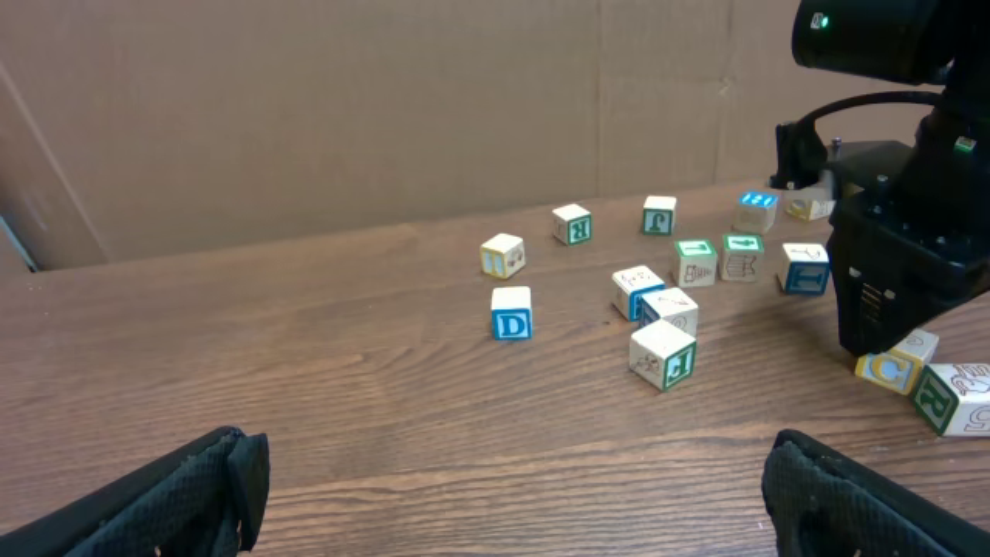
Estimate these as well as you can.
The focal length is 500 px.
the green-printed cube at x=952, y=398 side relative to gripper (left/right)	right
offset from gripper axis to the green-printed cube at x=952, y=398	0.246 m to the right, 0.103 m down
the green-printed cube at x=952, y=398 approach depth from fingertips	0.142 m
